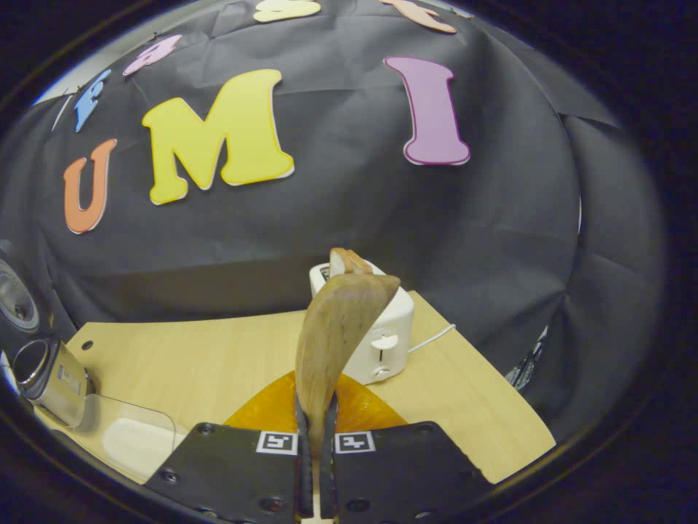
In the real scene, the point at (268, 302) and the point at (372, 217) are separated by 33 centimetres, point to point.
The wooden spoon @ (336, 331) is at a depth of 9 centimetres.
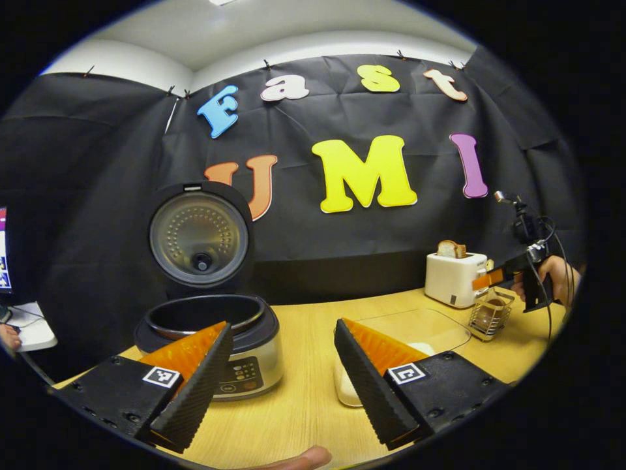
In the real scene, the rice container @ (417, 326) and the point at (238, 354) are separated by 42 centimetres, point to point.
The rice cooker @ (263, 358) is at a depth of 20 centimetres.
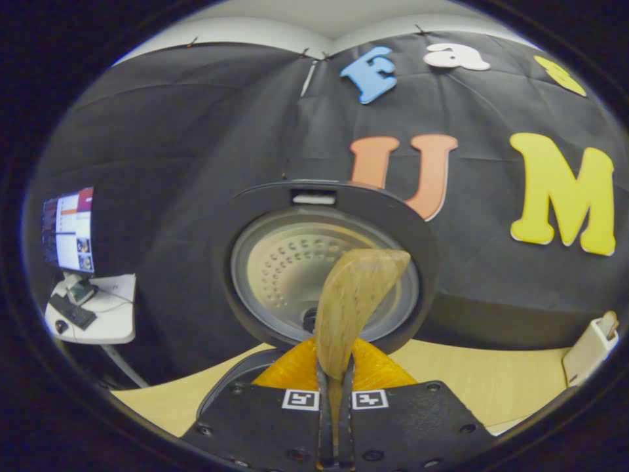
In the real scene, the point at (204, 339) and the point at (357, 385) are separated by 90 centimetres, point to point.
The point at (357, 385) is at a depth of 7 centimetres.
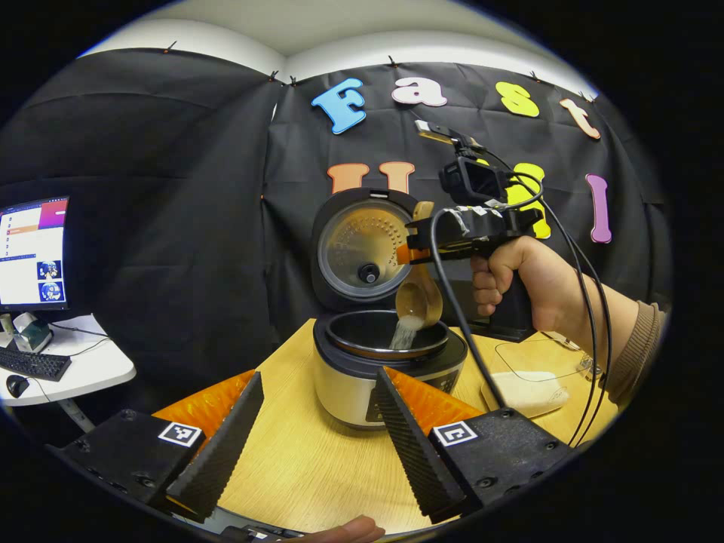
In the real scene, the point at (318, 274) and the point at (173, 279) are separated by 57 centimetres, point to point.
The point at (294, 282) is at a depth of 86 centimetres.
